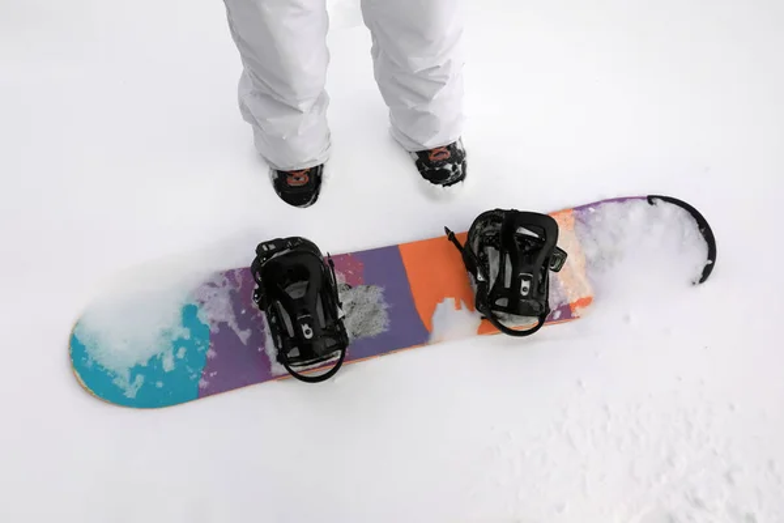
* **true length of the binding baseplate at column 301, row 305:** 0.31 meters.
* **the black snow boot at column 442, row 164 grasp width:** 0.12 meters.
* **the binding baseplate at column 301, row 305 → the black snow boot at column 442, row 164 length:** 0.50 meters.
